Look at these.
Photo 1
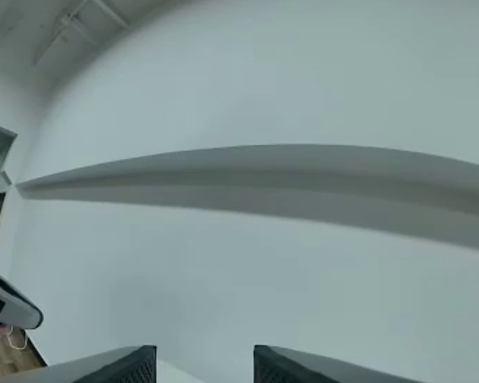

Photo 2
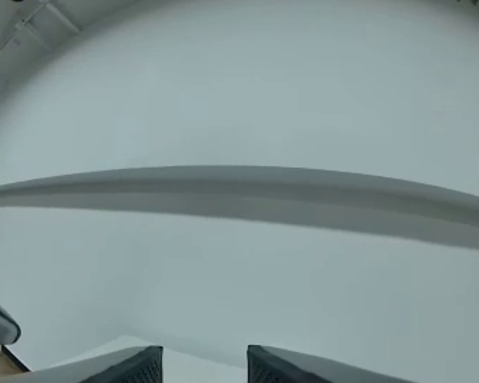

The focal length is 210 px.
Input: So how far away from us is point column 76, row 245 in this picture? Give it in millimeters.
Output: 964
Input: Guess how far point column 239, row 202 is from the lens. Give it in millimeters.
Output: 876
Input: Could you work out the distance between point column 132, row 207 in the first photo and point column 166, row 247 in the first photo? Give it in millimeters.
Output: 315
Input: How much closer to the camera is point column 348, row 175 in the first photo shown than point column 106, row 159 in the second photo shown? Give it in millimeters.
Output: 243
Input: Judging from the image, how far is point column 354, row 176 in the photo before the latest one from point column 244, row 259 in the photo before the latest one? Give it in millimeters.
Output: 430
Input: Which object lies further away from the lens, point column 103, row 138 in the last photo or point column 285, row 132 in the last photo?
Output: point column 103, row 138 in the last photo
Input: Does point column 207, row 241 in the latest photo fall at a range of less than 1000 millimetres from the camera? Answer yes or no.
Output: Yes.
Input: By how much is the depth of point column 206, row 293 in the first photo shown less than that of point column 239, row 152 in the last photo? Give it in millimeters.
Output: 122
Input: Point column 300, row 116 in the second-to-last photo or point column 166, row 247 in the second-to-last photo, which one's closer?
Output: point column 300, row 116 in the second-to-last photo
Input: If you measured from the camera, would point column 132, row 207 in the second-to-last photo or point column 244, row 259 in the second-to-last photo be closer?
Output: point column 244, row 259 in the second-to-last photo
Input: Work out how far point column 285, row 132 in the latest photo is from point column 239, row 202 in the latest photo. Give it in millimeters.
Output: 317
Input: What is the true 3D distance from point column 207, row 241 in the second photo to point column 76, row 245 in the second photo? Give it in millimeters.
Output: 804
